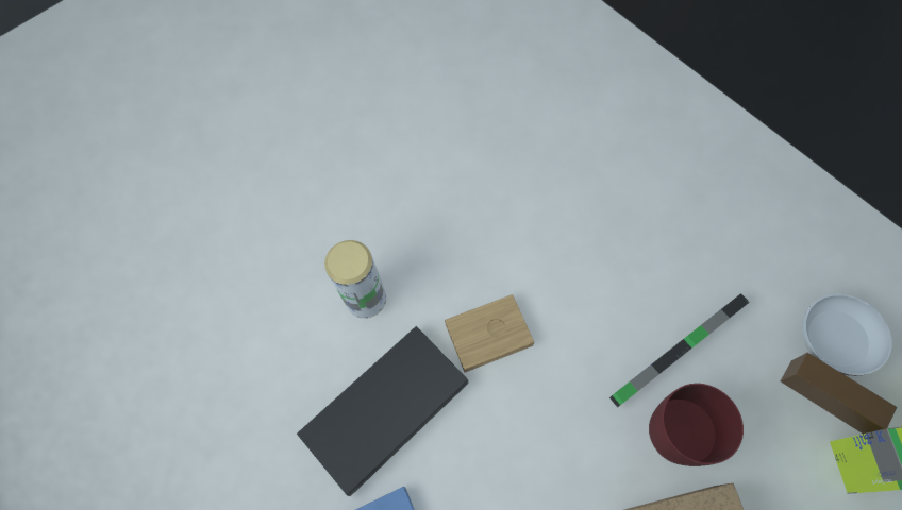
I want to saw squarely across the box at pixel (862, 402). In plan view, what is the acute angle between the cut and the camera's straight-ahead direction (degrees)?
37°.
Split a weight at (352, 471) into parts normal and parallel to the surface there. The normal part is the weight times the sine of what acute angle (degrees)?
90°.
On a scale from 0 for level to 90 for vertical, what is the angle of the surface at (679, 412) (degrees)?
0°.
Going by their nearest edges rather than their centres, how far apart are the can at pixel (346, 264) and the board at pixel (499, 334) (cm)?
8.1 cm.
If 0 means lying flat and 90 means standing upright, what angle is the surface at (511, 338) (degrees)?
1°.
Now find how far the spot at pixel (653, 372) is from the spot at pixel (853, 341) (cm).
25.3 cm.
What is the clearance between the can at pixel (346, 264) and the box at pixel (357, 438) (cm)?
5.0 cm.
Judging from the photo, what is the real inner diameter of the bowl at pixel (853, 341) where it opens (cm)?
9.6 cm.
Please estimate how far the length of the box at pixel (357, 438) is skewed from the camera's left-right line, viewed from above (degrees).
43°.
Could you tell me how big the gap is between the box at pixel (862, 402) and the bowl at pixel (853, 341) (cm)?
0.6 cm.
